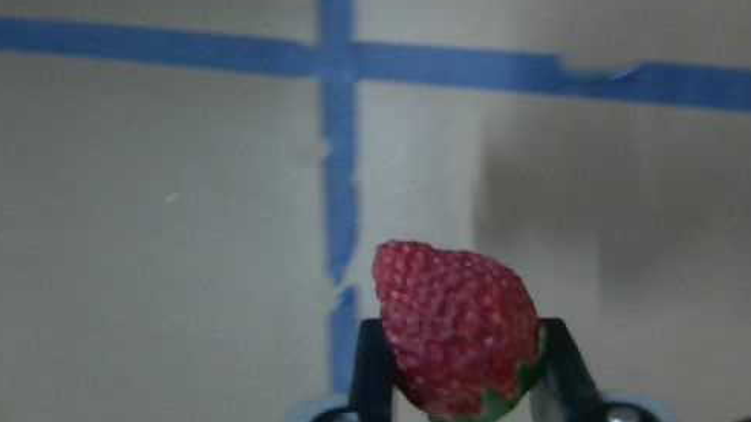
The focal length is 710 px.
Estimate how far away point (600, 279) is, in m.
0.18
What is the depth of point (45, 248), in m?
0.22
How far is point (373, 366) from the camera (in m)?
0.14
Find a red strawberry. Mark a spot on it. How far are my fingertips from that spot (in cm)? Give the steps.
Where the fingertips would meet: at (463, 364), depth ≈ 16.0 cm
Red strawberry: at (456, 334), depth ≈ 13.0 cm
Forward = object depth - fingertip depth = 13.0 - 16.0 = -3.0 cm
Right of the fingertips ≈ -0.3 cm
Down from the fingertips ≈ -1.6 cm
Total distance = √(forward² + right² + down²) = √((-3.0)² + (-0.3)² + (-1.6)²) = 3.4 cm
